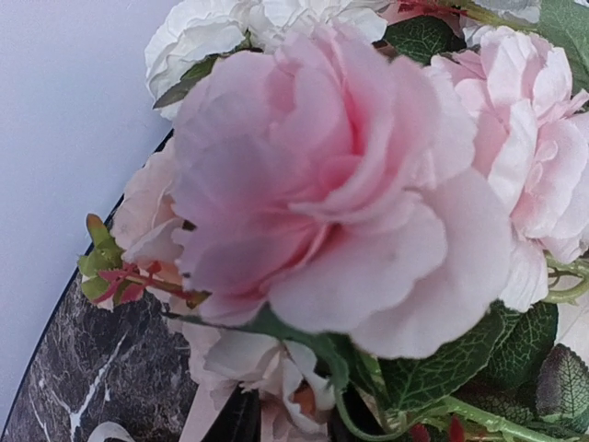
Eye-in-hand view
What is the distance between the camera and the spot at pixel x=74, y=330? ~0.190 m
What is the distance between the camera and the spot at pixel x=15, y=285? ~0.196 m
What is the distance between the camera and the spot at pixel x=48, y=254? ~0.209 m
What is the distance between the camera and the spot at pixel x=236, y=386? ~0.075 m
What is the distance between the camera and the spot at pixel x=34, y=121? ~0.154 m
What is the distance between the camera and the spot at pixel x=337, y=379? ~0.065 m
